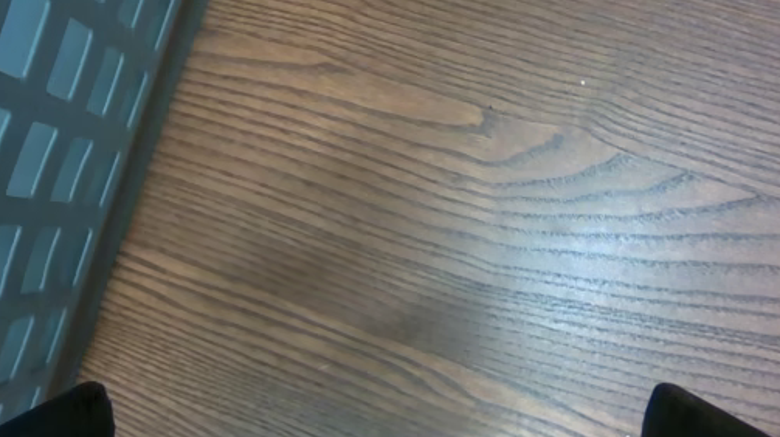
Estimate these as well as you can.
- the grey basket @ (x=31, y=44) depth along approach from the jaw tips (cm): 9.1
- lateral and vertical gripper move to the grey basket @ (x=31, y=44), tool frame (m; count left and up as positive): [+0.102, +0.057]
